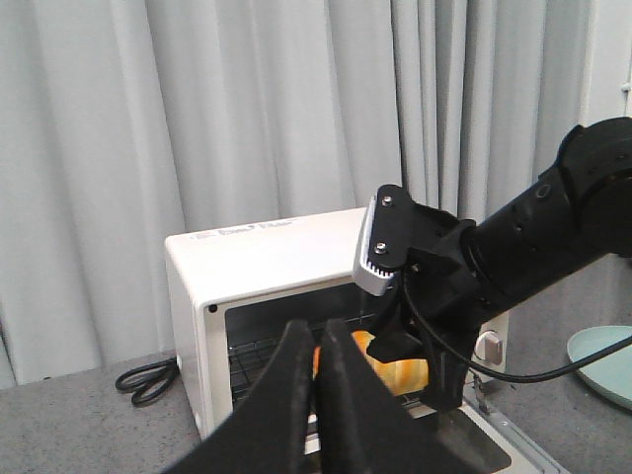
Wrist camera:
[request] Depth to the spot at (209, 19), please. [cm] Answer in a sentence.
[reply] Seen from the camera, the spot at (209, 19) lies at a depth of 64.9 cm.
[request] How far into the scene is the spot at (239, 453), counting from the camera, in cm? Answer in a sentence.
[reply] From the lens, the spot at (239, 453) is about 6.3 cm away.
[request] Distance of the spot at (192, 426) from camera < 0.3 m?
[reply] no
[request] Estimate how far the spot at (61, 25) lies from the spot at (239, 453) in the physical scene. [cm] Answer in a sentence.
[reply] The distance from the spot at (239, 453) to the spot at (61, 25) is 66.2 cm.
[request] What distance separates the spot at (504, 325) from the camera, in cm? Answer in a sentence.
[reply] The estimated depth of the spot at (504, 325) from the camera is 54.9 cm.
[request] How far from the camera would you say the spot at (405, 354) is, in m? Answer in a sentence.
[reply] The spot at (405, 354) has a depth from the camera of 0.361 m.
